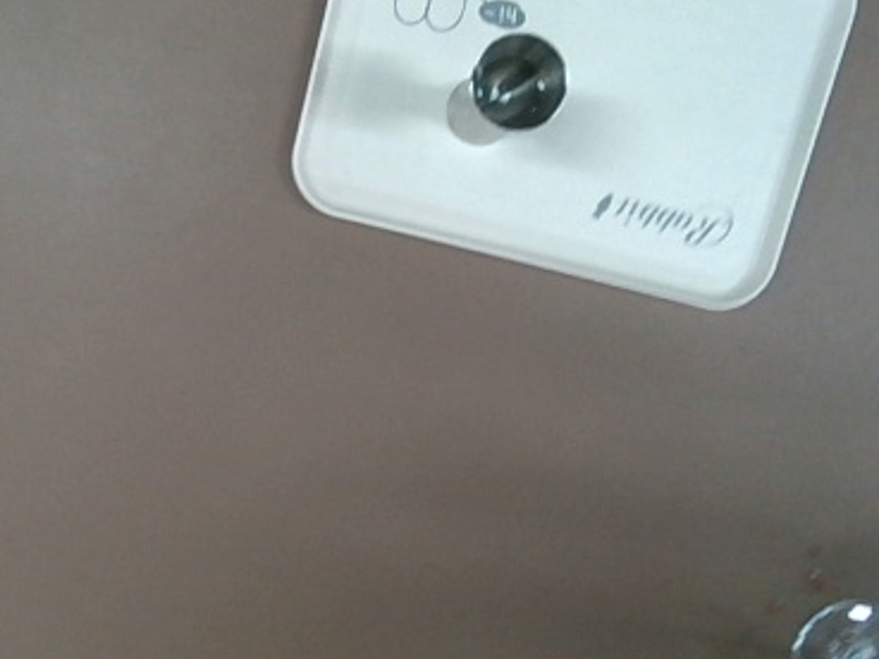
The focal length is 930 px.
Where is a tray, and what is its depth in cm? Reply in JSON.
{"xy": [689, 58], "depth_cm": 56.1}
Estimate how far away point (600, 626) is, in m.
0.62
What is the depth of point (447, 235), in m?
0.58
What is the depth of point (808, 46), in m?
0.56
